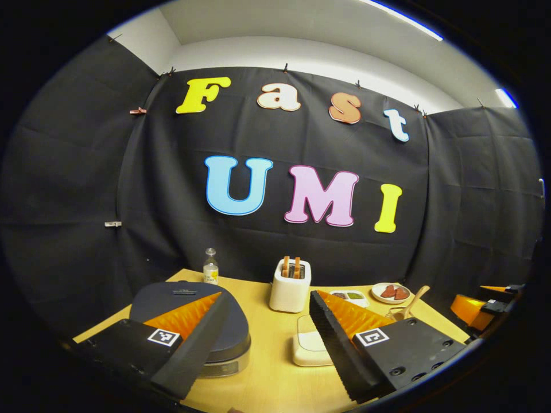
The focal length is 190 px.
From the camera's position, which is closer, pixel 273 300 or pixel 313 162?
pixel 273 300

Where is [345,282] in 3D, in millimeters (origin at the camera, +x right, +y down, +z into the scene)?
(366, 445, 829)

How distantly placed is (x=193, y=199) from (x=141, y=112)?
0.74m

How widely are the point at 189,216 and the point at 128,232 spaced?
402 mm

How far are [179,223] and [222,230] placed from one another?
0.709 feet

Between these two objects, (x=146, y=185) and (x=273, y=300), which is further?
(x=146, y=185)

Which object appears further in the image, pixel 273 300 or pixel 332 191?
pixel 332 191

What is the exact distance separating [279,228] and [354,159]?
53.6cm

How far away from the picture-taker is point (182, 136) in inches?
32.90

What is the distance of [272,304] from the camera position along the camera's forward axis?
552 mm

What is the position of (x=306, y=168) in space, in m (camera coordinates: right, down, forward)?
(0.148, -0.209, 0.857)

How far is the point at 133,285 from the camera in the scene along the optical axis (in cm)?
71.7

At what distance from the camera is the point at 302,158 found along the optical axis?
0.86m

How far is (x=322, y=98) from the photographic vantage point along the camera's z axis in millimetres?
822

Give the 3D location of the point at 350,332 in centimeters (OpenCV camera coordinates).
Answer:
(4.4, 8.1, 7.4)

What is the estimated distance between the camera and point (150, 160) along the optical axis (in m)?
0.80

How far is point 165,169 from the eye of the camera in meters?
0.80

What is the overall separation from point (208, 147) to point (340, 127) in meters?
0.69

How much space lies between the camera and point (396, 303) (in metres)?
0.55

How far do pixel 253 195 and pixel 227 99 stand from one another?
641 mm

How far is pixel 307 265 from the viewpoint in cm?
66.7
